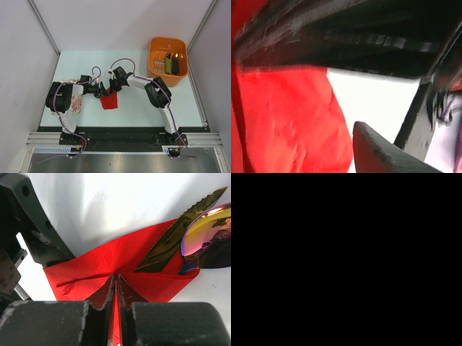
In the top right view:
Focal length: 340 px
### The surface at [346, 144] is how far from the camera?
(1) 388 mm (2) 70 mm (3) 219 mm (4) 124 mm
3

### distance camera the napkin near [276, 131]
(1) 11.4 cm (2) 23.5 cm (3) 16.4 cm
3

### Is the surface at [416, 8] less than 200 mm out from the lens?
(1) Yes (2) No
1

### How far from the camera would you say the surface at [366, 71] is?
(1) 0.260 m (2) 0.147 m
2

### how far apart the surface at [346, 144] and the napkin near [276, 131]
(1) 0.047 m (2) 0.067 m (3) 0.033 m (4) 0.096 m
2

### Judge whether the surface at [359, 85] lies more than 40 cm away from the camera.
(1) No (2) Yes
1

